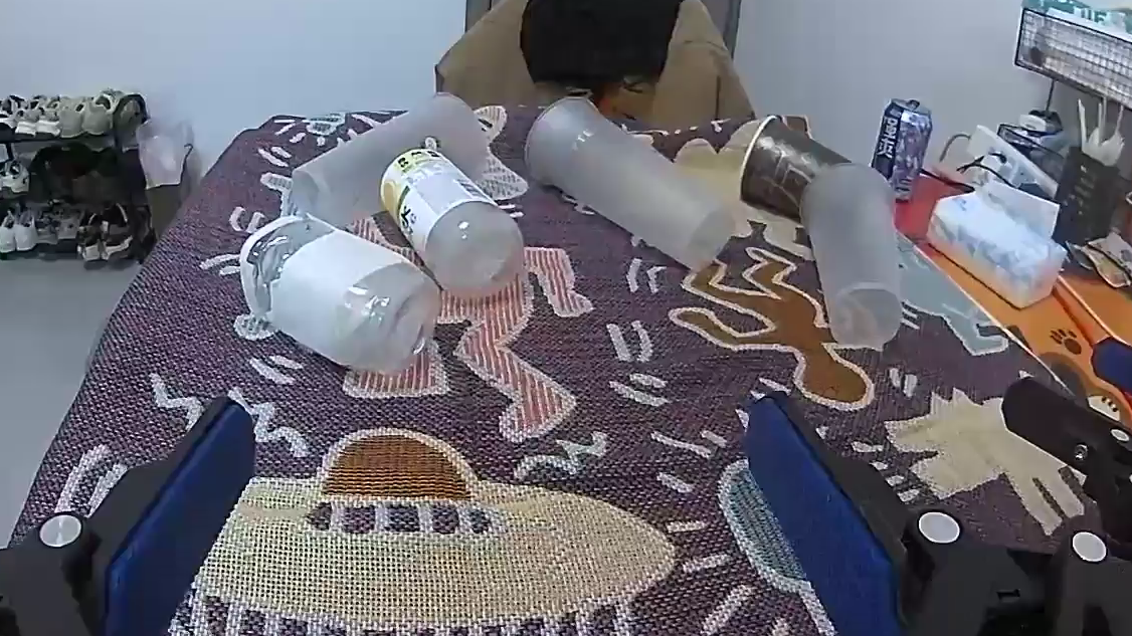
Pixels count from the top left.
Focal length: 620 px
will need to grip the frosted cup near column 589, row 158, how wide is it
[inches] 2.8
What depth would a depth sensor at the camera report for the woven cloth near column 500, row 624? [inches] 8.1
